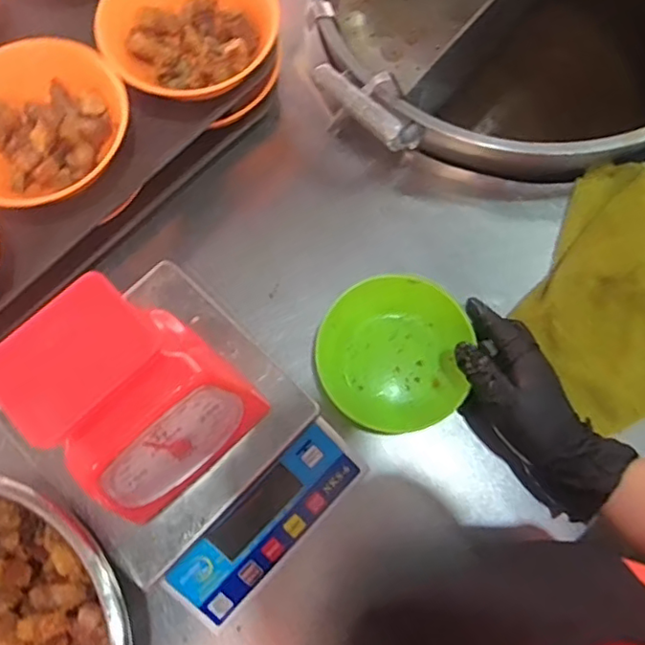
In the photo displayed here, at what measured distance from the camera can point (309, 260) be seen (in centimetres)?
58.1

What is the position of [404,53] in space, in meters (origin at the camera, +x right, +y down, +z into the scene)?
(0.105, -0.345, 0.766)

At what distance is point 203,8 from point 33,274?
0.961ft

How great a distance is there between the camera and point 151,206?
562 mm

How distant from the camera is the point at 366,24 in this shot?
0.781 m

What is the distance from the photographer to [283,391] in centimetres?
46.4

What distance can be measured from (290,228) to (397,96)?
0.166 meters

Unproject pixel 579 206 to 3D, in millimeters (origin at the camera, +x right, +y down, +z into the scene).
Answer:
(254, -115, 590)

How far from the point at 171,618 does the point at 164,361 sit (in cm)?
27.0

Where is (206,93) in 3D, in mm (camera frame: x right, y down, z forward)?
(-105, -206, 538)

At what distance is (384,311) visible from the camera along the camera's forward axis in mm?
528

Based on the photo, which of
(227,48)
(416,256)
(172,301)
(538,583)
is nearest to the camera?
(538,583)

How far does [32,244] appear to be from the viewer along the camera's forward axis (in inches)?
20.84

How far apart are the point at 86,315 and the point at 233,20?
0.361m

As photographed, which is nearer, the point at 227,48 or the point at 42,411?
the point at 42,411

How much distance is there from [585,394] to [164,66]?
48.2cm

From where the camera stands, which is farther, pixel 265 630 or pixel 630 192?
pixel 630 192

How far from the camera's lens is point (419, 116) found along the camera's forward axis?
1.902 ft

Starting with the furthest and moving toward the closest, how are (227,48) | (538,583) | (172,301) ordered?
1. (227,48)
2. (172,301)
3. (538,583)

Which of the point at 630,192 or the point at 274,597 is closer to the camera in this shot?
the point at 274,597

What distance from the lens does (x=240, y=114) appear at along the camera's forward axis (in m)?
0.570

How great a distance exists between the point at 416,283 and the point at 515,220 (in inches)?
5.55

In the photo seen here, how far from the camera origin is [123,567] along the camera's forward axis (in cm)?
42.8
